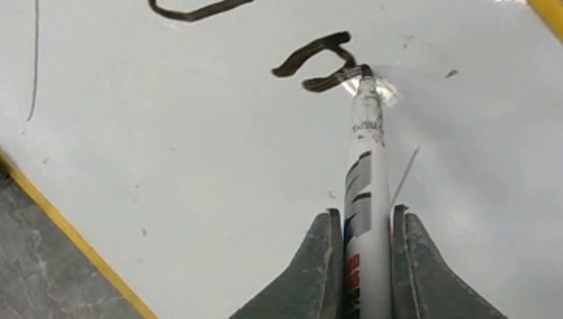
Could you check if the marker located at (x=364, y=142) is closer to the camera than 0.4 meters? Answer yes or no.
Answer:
yes
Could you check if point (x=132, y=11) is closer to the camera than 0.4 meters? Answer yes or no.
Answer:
yes
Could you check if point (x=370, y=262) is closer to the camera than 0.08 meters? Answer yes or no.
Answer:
no
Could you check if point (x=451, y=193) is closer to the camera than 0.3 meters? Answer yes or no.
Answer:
yes
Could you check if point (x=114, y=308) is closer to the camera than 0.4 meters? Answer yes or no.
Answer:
yes
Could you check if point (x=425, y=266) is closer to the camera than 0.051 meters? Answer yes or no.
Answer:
no
